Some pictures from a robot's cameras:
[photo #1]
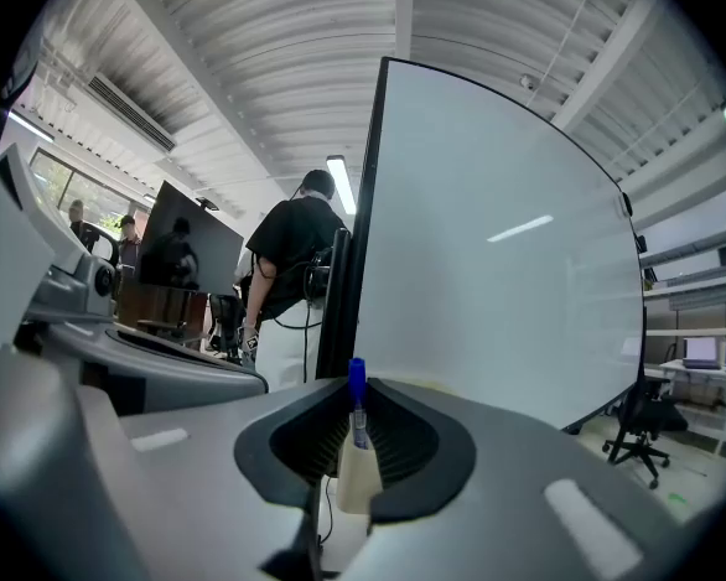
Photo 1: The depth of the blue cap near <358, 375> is ninety-nine millimetres.
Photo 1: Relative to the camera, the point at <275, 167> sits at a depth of two thousand one hundred eighty-nine millimetres.
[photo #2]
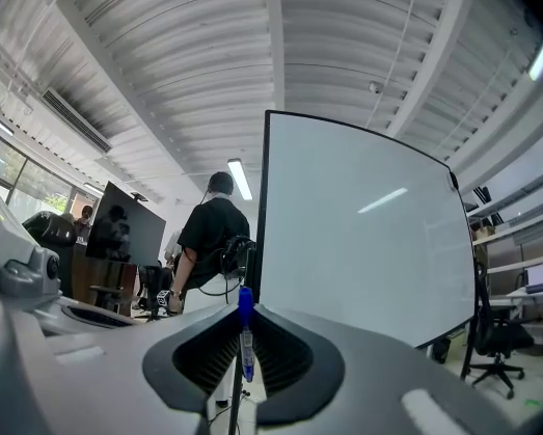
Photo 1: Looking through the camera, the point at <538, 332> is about two hundred thirty-three millimetres away.
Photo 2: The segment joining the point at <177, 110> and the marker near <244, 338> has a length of two thousand three hundred sixty-seven millimetres.
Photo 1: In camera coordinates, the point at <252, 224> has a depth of three thousand four hundred thirty-three millimetres.
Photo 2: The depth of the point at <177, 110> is one thousand five hundred sixty-nine millimetres.
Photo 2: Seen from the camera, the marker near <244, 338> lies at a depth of ninety-two millimetres.
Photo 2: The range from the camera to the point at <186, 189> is three thousand three hundred nineteen millimetres.
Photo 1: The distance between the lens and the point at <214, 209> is one thousand three hundred ninety-six millimetres.
